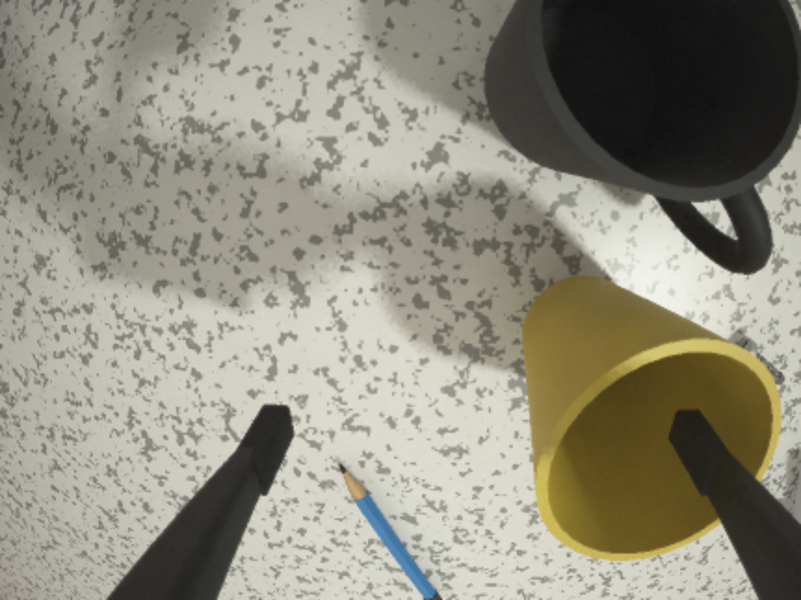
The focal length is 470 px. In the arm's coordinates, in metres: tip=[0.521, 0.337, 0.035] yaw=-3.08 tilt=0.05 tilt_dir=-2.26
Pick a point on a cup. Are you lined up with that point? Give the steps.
Cup: at (627, 426)
Where the gripper would land: (472, 334)
Offset right in the picture ~ 0.056 m
Offset up in the picture ~ -0.020 m
Picture right, in the arm's axes = (cos(yaw), sin(yaw)) = (cos(-3.08), sin(-3.08)) = (-0.998, -0.062)
Picture up, in the arm's axes = (-sin(yaw), cos(yaw)) = (0.062, -0.998)
Move = offset right * picture right + offset up * picture up = 0.056 * (-0.998, -0.062) + (-0.020) * (0.062, -0.998) = (-0.057, 0.016) m
Target = tip + move = (0.521, 0.337) + (-0.057, 0.016) = (0.464, 0.353) m
Distance to move = sqrt((-0.057)**2 + 0.016**2) = 0.059 m
Lined up (within 0.02 m)? 0.059 >= 0.02, so no
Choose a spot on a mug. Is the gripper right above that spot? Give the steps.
Mug: at (655, 69)
Where the gripper would land: (472, 334)
Offset right in the picture ~ 0.062 m
Offset up in the picture ~ 0.106 m
Picture right, in the arm's axes = (cos(yaw), sin(yaw)) = (cos(-3.08), sin(-3.08)) = (-0.998, -0.062)
Picture up, in the arm's axes = (-sin(yaw), cos(yaw)) = (0.062, -0.998)
Move = offset right * picture right + offset up * picture up = 0.062 * (-0.998, -0.062) + 0.106 * (0.062, -0.998) = (-0.055, -0.110) m
Target = tip + move = (0.521, 0.337) + (-0.055, -0.110) = (0.466, 0.227) m
Distance to move = sqrt((-0.055)**2 + (-0.110)**2) = 0.123 m
Lined up (within 0.02 m)? 0.123 >= 0.02, so no
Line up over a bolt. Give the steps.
Bolt: at (751, 346)
Where the gripper would land: (472, 334)
Offset right in the picture ~ 0.123 m
Offset up in the picture ~ 0.001 m
Picture right, in the arm's axes = (cos(yaw), sin(yaw)) = (cos(-3.08), sin(-3.08)) = (-0.998, -0.062)
Picture up, in the arm's axes = (-sin(yaw), cos(yaw)) = (0.062, -0.998)
Move = offset right * picture right + offset up * picture up = 0.123 * (-0.998, -0.062) + 0.001 * (0.062, -0.998) = (-0.123, -0.009) m
Target = tip + move = (0.521, 0.337) + (-0.123, -0.009) = (0.398, 0.328) m
Distance to move = sqrt((-0.123)**2 + (-0.009)**2) = 0.123 m
Lined up before the move (within 0.02 m)? 0.123 >= 0.02, so no
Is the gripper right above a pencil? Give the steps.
Pencil: at (391, 539)
Where the gripper would land: (472, 334)
Offset right in the picture ~ -0.037 m
Offset up in the picture ~ -0.106 m
Picture right, in the arm's axes = (cos(yaw), sin(yaw)) = (cos(-3.08), sin(-3.08)) = (-0.998, -0.062)
Picture up, in the arm's axes = (-sin(yaw), cos(yaw)) = (0.062, -0.998)
Move = offset right * picture right + offset up * picture up = -0.037 * (-0.998, -0.062) + (-0.106) * (0.062, -0.998) = (0.030, 0.108) m
Target = tip + move = (0.521, 0.337) + (0.030, 0.108) = (0.551, 0.445) m
Distance to move = sqrt(0.030**2 + 0.108**2) = 0.112 m
Lined up (within 0.02 m)? 0.112 >= 0.02, so no
